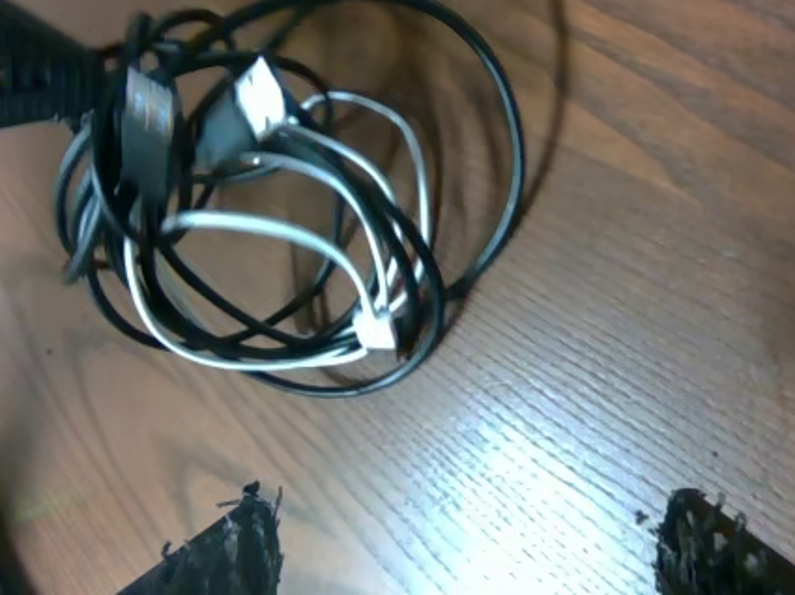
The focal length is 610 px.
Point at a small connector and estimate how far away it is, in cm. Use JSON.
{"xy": [249, 115], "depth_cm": 18.2}
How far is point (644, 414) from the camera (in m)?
0.190
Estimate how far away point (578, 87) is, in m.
0.201
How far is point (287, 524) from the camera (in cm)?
26.7
